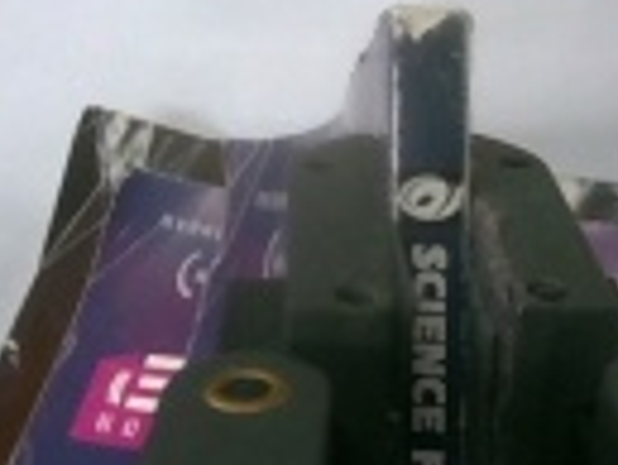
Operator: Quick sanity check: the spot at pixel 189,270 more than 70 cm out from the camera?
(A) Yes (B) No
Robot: B
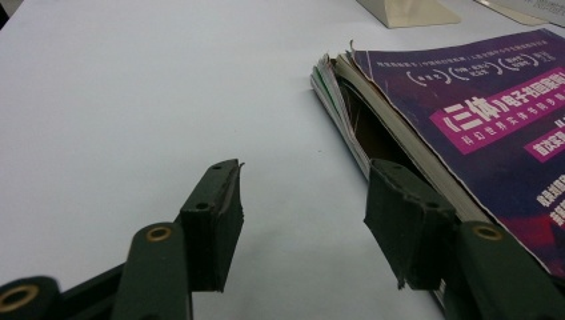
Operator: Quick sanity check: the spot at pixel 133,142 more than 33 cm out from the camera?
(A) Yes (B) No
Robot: B
